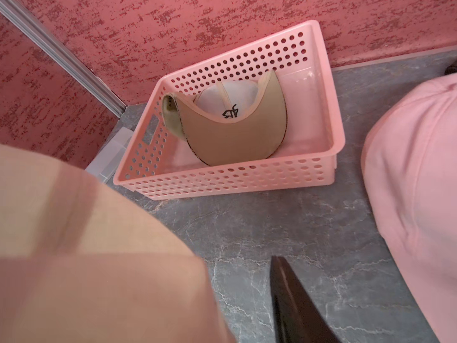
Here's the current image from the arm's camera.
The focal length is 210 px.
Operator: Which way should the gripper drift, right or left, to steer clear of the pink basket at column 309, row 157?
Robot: left
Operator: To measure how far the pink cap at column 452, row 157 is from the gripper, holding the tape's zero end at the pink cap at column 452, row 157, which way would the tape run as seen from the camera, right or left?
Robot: left
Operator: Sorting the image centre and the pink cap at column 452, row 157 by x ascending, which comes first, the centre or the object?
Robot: the centre
